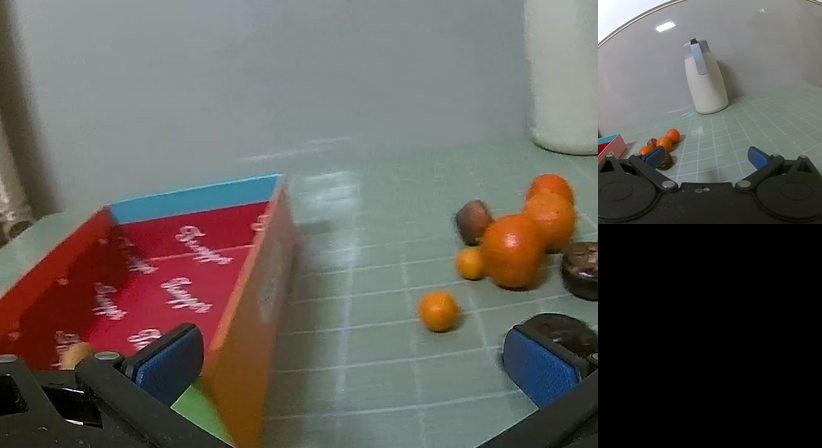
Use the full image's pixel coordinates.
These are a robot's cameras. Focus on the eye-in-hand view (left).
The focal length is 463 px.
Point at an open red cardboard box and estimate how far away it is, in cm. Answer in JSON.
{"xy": [159, 279], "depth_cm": 34.5}
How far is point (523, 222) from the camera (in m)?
0.254
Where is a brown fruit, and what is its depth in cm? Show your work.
Position in the image: (474, 220)
Opposite edges: (461, 239), (483, 202)
Size in the image = sqrt((483 - 461)^2 + (239 - 202)^2) = 43 px
True size: about 3.0 cm
Depth = focal length * true size / size in the image = 463 * 3.0 / 43 = 32.3 cm
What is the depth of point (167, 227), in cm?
37.3
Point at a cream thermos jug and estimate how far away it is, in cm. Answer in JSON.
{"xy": [578, 38], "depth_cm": 40.4}
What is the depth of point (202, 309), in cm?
29.6
